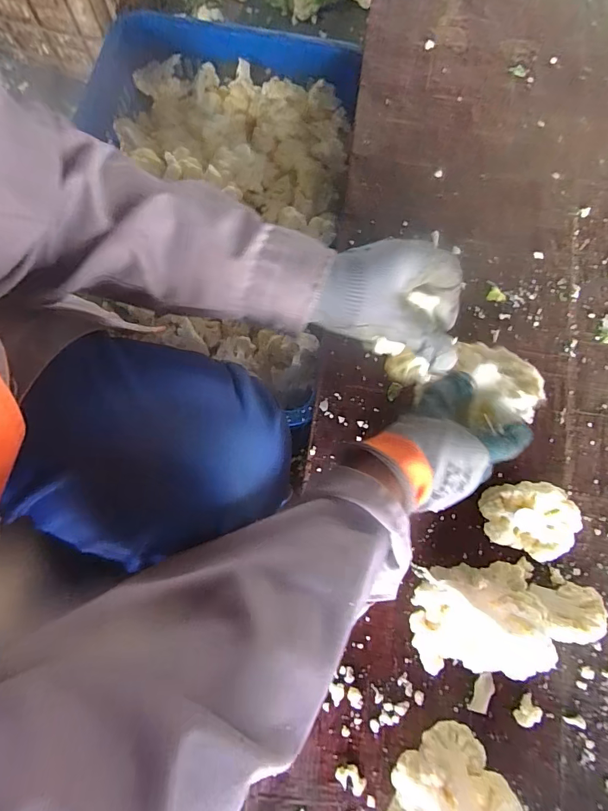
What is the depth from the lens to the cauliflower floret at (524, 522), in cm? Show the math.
Edges: (483, 523), (582, 524)
Physical size across the view ≈ 9.0 cm
Size in pixels = √((582 - 483)² + (524 - 523)²) = 99 px
Focal length ≈ 420 px
Depth = focal length × physical size / size in pixels = 420 × 9.0 / 99 = 38.2 cm
